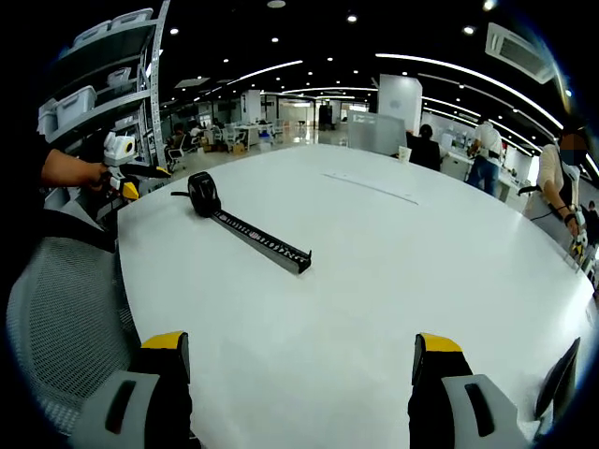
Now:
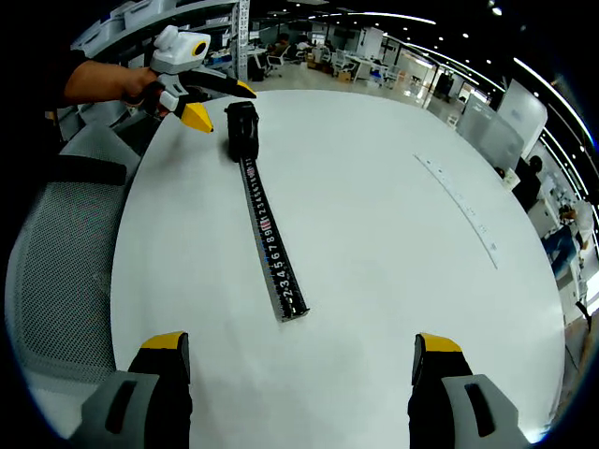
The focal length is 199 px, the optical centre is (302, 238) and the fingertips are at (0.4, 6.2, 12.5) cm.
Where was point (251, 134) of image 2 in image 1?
[213, 195]
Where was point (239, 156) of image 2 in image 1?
[208, 213]
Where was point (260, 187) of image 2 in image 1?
[236, 222]
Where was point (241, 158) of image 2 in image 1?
[211, 214]
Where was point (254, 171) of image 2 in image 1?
[225, 216]
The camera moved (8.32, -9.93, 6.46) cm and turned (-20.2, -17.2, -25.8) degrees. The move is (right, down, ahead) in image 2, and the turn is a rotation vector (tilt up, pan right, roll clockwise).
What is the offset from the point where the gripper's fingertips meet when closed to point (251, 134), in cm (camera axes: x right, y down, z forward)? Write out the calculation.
Same point in image 1: (213, 195)
Lens distortion: large, but it mostly cancels out here
With the camera's turn undone = (213, 195) rotated by (20.2, 17.2, 25.8) degrees = (313, 93)
Shift in x = 313 - 251 = 62 px
Pixels from centre = 313 - 302 = 11 px
Depth = (focal length · move right - pixels from centre · move ahead) / shift = (199 · 8.32 - 11 · 6.46) / 62 = (1655.68 - 71.06) / 62 = 1584.62 / 62 = 25.6 cm
Right of the camera ≈ -7.5 cm
Down from the camera ≈ -15.4 cm
From the fingertips = (right, down, depth) - fingertips = (-7.5, -15.4, 25.6) - (0.4, 6.2, 12.5) = (-7.9, -21.6, 13.1) cm
Would closing now pinch that exact spot? no
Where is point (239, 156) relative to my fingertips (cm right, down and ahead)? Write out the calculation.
Same point in image 1: (208, 213)
Lens distortion: small
With the camera's turn undone = (208, 213) rotated by (20.2, 17.2, 25.8) degrees = (301, 113)
Shift in x = 301 - 239 = 62 px
Pixels from centre = 301 - 302 = -1 px
Depth = (focal length · move right - pixels from centre · move ahead) / shift = (199 · 8.32 - (-1) · 6.46) / 62 = (1655.68 - (-6.46)) / 62 = 1662.14 / 62 = 26.8 cm
Right of the camera ≈ -9.5 cm
Down from the camera ≈ -12.3 cm
From the fingertips = (right, down, depth) - fingertips = (-9.5, -12.3, 26.8) - (0.4, 6.2, 12.5) = (-9.9, -18.5, 14.3) cm
Would closing now pinch that exact spot? no
